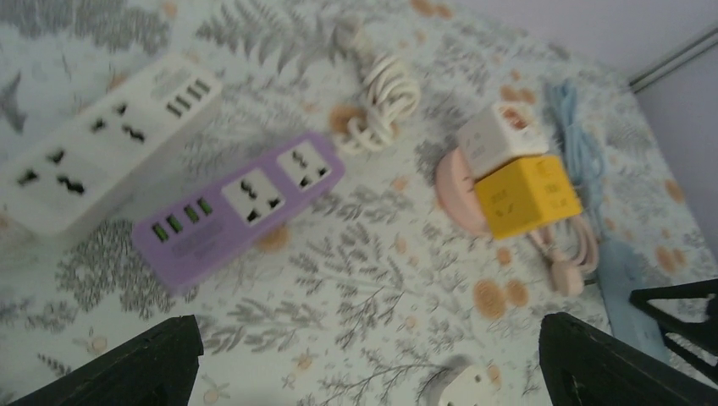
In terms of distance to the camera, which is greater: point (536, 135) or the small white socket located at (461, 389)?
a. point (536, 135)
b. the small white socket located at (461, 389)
a.

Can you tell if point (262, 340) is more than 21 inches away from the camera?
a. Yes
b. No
b.

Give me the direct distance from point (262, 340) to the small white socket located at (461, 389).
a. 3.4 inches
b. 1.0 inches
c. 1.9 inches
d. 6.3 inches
d.

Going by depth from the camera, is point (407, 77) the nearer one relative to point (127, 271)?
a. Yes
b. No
b.

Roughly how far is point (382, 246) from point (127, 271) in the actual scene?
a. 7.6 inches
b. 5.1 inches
a.

